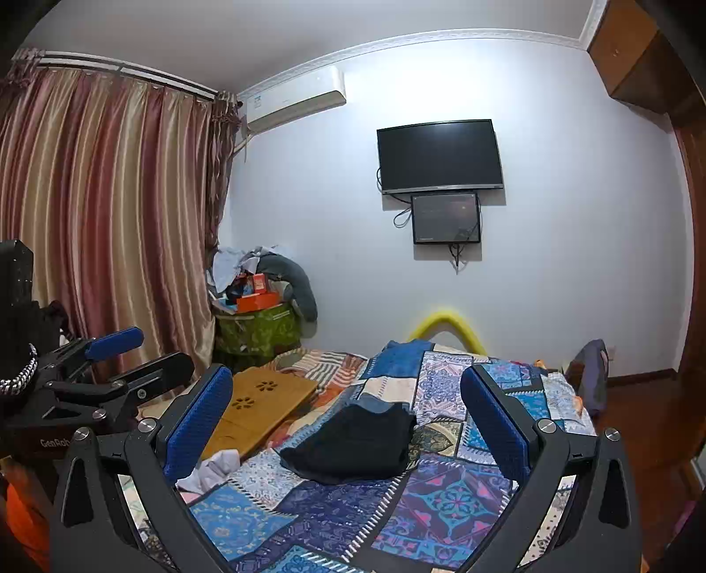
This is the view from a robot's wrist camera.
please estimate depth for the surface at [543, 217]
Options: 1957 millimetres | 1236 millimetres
1236 millimetres
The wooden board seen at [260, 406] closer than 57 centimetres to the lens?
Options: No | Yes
No
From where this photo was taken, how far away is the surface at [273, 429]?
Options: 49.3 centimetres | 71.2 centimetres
71.2 centimetres
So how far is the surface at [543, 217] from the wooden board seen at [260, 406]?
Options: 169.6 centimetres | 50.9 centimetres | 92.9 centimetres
169.6 centimetres
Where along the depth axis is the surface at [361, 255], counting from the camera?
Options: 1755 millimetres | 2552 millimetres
1755 millimetres
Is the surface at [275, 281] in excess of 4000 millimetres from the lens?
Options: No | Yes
No
